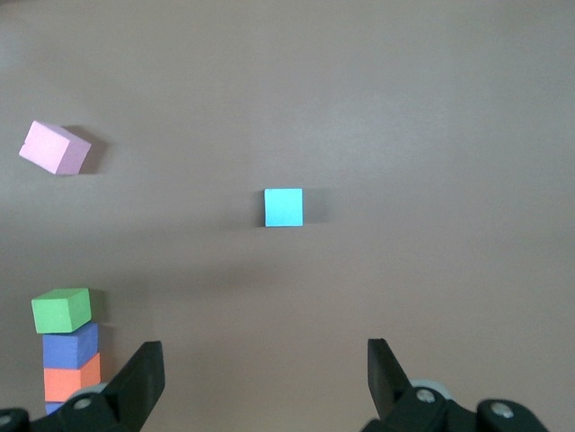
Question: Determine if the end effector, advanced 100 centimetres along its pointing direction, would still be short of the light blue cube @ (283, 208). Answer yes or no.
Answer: No

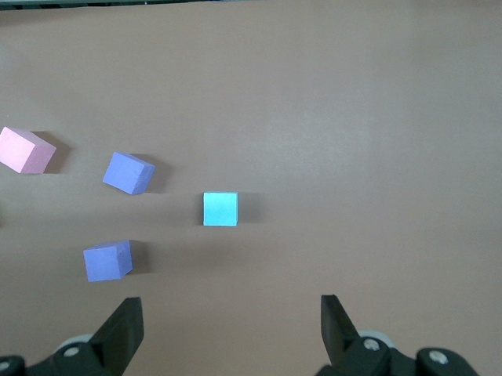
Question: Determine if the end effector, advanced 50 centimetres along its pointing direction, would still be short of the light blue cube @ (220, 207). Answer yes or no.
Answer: No

